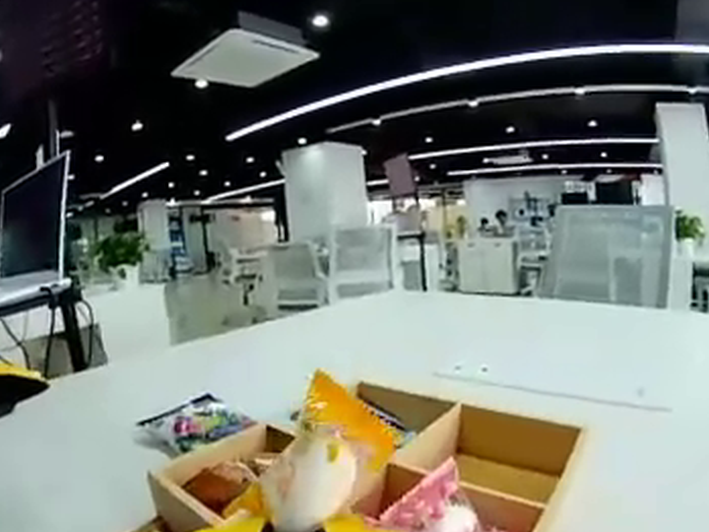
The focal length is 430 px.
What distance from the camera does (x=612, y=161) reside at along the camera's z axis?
521.0cm

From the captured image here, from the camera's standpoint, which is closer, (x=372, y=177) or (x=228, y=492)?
(x=228, y=492)

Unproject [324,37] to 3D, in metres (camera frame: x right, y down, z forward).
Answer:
(-0.203, -2.078, 3.471)

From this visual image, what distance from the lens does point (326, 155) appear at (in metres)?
5.34

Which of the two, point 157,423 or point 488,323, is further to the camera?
point 488,323

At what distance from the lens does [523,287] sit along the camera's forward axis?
527.8 cm

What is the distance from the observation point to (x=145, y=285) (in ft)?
6.34

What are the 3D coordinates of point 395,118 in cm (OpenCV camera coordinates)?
(58.8, -200.5, 556.8)

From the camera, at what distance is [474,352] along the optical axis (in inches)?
22.86

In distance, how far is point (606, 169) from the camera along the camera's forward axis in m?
5.27

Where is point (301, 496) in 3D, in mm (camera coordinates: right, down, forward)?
(-11, 55, 91)

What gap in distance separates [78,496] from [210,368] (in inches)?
13.03

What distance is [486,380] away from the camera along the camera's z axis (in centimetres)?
46.1

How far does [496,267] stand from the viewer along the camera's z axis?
5.36m

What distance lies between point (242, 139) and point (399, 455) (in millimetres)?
5577

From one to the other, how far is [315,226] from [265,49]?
265.0 centimetres

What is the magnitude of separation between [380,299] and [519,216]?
16.592 feet

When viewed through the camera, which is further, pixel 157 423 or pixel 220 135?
pixel 220 135

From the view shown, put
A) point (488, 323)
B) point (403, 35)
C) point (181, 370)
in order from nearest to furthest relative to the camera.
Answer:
1. point (181, 370)
2. point (488, 323)
3. point (403, 35)

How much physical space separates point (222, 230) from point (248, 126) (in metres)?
1.43

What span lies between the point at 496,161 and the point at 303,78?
290.8 cm

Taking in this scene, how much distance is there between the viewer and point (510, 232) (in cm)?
545.1

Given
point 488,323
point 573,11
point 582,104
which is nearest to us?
point 488,323
